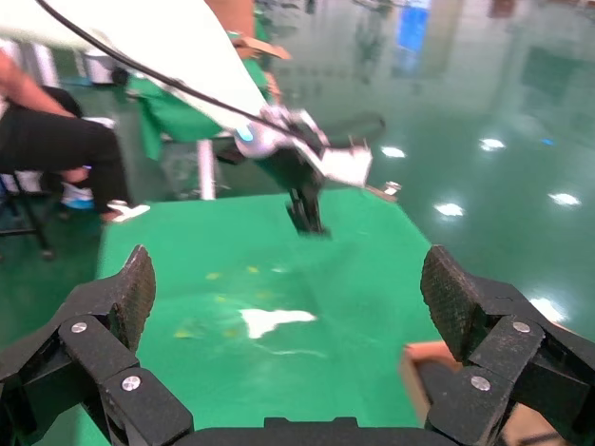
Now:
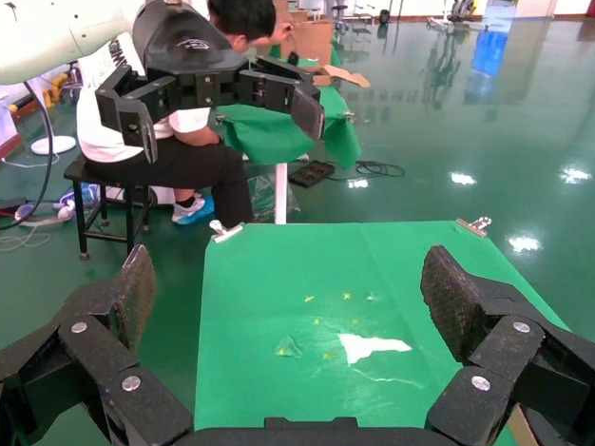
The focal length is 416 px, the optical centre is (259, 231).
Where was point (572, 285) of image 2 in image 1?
[486, 246]
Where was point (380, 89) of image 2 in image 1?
[311, 65]
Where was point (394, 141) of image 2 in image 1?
[322, 115]
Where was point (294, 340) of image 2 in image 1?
[196, 321]
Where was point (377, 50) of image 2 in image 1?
[306, 26]
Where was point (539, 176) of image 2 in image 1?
[457, 145]
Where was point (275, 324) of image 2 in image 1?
[175, 305]
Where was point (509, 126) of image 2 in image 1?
[431, 98]
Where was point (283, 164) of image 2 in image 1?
[205, 141]
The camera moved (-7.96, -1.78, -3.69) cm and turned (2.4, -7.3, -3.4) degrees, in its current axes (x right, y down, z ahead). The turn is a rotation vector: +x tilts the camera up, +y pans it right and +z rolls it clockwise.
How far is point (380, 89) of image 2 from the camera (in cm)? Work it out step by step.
Same point in image 1: (311, 65)
Lens distortion: small
Corrected for the turn = (311, 65) rotated by (-2.4, 7.3, 3.4) degrees = (374, 86)
Disparity in x = 374 − 380 = -6 px, too small to triangulate
Depth by eye ≈ 336.7 cm
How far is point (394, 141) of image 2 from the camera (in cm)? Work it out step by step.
Same point in image 1: (322, 115)
Lens distortion: small
Corrected for the turn = (322, 115) rotated by (-2.4, 7.3, 3.4) degrees = (383, 136)
Disparity in x = 383 − 394 = -11 px
Pixels from centre = 383 − 259 = 124 px
Depth = (focal length × move right − pixels from centre × move ahead) / disparity = (416 × (-7.96) − 124 × (-3.69)) / (-11) = (-3311.36 − (-457.56)) / (-11) = -2853.8 / (-11) = 259.4 cm
